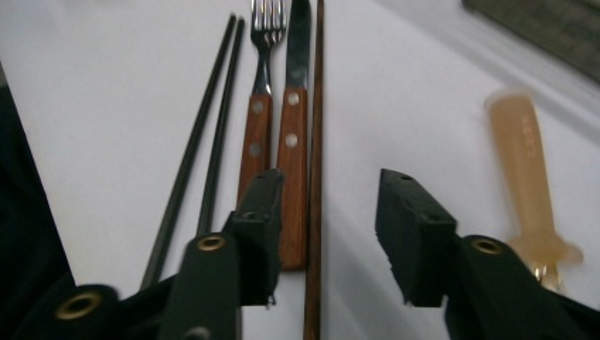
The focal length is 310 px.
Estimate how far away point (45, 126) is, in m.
0.190
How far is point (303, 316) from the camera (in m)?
0.124
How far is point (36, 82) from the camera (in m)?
0.211
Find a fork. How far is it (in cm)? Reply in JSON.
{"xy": [268, 31], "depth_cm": 20.2}
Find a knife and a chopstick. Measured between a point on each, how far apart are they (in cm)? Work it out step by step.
Knife: pixel (292, 163), depth ≈ 14.6 cm
Chopstick: pixel (154, 265), depth ≈ 13.9 cm
Gap in the image plane ≈ 7.8 cm
Depth gap = 14.6 − 13.9 = 0.7 cm
Distance = √(gap in the image plane² + depth gap²) = √(7.8² + 0.7²) = 7.8 cm
